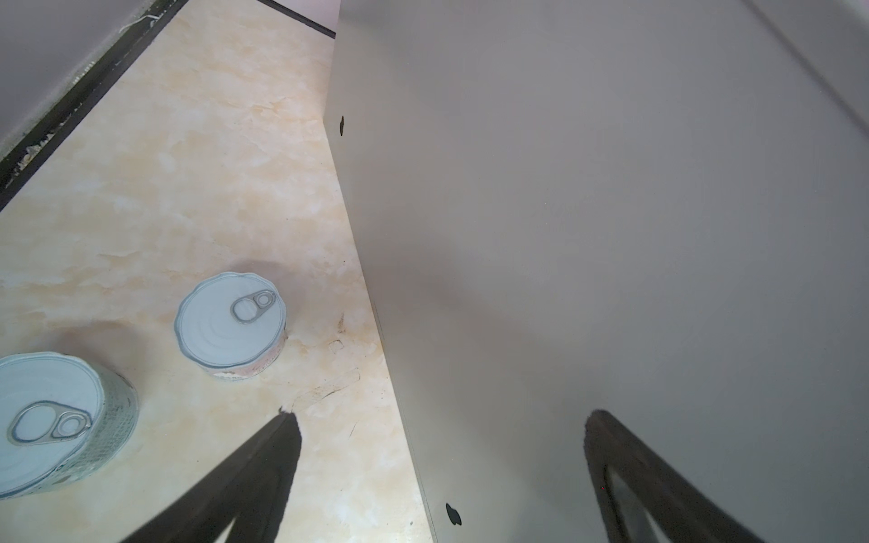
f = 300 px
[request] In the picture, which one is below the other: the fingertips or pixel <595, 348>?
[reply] The fingertips
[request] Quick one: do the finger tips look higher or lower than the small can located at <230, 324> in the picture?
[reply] Lower
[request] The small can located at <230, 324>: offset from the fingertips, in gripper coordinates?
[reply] Left by 6.4 in; down by 2.4 in; forward by 5.1 in
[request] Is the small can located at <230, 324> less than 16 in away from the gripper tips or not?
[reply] Yes
